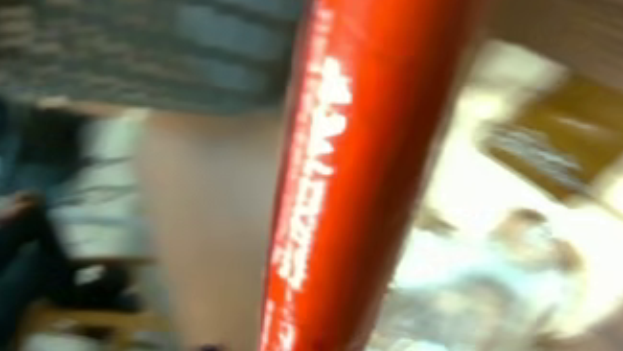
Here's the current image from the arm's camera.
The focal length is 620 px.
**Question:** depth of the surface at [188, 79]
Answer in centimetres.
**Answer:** Somewhere near 47.6 cm.

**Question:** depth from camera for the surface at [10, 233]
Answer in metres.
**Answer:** Maybe 2.007 m.

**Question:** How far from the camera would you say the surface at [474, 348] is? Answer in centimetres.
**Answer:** The camera is 31.2 cm from the surface at [474, 348].

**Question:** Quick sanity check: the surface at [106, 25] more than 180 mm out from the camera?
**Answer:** yes

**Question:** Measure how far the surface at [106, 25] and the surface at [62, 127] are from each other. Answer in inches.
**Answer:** Estimated: 128.8 in.

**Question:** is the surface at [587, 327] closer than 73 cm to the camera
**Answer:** yes

